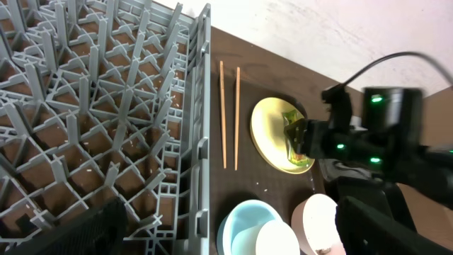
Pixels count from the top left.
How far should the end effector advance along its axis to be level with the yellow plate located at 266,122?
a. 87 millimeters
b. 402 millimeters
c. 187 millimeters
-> b
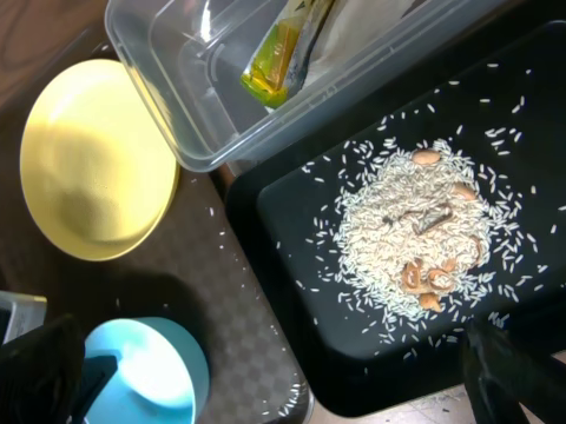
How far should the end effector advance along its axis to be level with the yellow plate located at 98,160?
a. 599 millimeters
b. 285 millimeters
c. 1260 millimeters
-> b
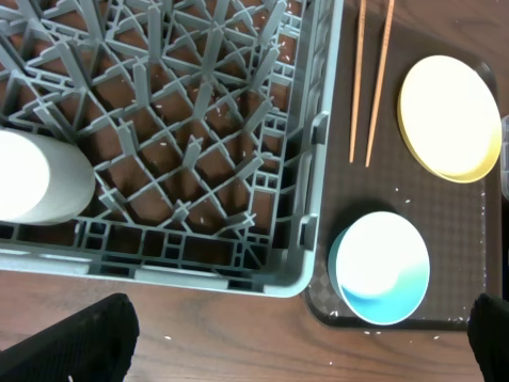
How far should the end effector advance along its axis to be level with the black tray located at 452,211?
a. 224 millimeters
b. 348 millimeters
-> b
